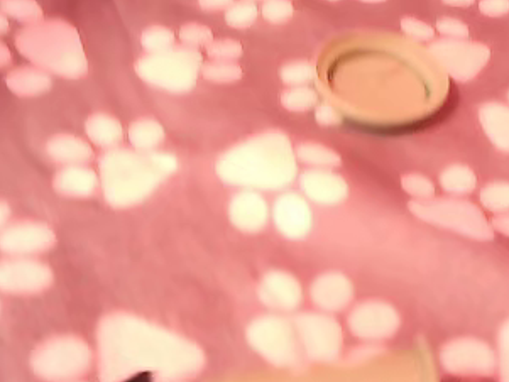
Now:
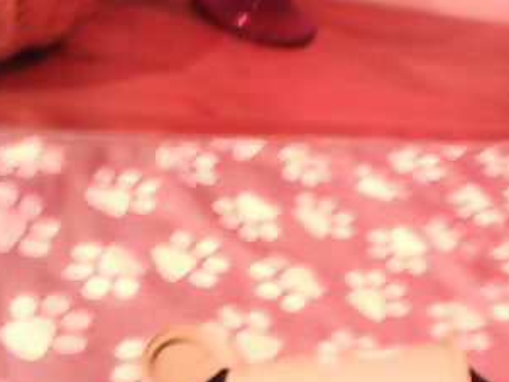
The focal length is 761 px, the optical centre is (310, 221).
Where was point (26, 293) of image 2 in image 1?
[157, 26]
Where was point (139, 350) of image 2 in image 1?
[309, 72]
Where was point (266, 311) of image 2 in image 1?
[460, 18]
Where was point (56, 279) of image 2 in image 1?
[190, 10]
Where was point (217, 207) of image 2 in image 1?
out of view
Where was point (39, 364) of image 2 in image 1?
[190, 96]
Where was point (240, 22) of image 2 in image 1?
out of view
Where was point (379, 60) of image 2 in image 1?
out of view
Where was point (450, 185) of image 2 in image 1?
out of view
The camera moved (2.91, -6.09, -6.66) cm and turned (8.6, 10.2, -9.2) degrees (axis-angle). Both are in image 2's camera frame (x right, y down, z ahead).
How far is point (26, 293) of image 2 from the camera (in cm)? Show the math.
Same point in image 1: (157, 26)
Lens distortion: small
Without the rotation = (157, 26) rotated by (-8.6, -10.2, 9.2) degrees = (42, 104)
Parallax in y = 104 - 293 = -189 px
Pixels from centre = 104 - 221 = -117 px
Depth = (focal length * move down - pixels from centre * move ahead) / parallax = (761 * (-6.09) - (-117) * (-6.66)) / (-189) = (-4634.49 - 779.22) / (-189) = -5413.71 / (-189) = 28.6 cm
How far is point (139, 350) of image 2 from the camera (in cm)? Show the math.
Same point in image 1: (309, 72)
Lens distortion: small
Without the rotation = (309, 72) rotated by (-8.6, -10.2, 9.2) degrees = (188, 178)
Parallax in y = 178 - 350 = -172 px
Pixels from centre = 178 - 221 = -43 px
Depth = (focal length * move down - pixels from centre * move ahead) / parallax = (761 * (-6.09) - (-43) * (-6.66)) / (-172) = (-4634.49 - 286.38) / (-172) = -4920.87 / (-172) = 28.6 cm
